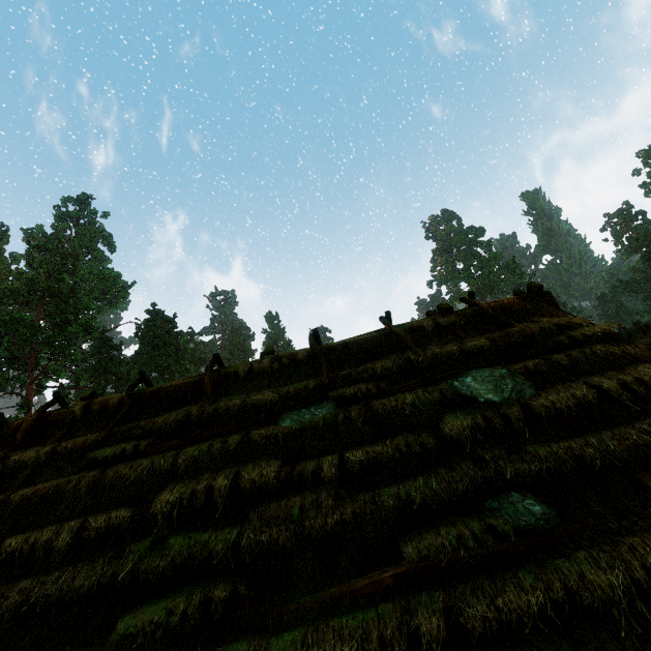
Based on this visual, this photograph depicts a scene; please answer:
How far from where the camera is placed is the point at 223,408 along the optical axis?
5.76 metres

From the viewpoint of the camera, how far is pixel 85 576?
3.45 metres

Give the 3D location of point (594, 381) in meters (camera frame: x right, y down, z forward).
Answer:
(3.58, 0.75, 4.41)

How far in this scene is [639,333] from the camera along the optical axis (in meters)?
19.5

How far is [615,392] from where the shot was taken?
419 cm

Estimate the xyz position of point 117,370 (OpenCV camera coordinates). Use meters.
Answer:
(-26.23, 5.67, 41.63)

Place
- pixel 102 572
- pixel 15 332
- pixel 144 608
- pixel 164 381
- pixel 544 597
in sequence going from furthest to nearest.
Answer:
pixel 164 381 > pixel 15 332 > pixel 102 572 > pixel 144 608 > pixel 544 597

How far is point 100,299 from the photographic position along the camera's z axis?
182ft

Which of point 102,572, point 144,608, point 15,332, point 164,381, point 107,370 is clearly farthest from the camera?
point 164,381

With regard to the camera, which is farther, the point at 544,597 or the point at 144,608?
the point at 144,608

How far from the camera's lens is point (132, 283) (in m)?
54.8

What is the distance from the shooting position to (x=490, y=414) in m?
4.26

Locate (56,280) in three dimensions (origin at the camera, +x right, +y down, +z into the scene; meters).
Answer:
(-31.29, -5.13, 38.43)

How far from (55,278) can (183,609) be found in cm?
4774

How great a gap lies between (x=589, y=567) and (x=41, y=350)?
46046 mm

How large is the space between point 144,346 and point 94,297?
15040mm

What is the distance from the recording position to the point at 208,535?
11.5 ft

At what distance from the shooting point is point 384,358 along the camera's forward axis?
6298 millimetres

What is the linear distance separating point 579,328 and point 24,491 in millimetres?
9357

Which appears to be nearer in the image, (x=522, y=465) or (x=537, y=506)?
(x=537, y=506)

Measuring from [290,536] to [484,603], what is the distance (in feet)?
5.99

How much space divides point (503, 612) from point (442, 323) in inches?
203
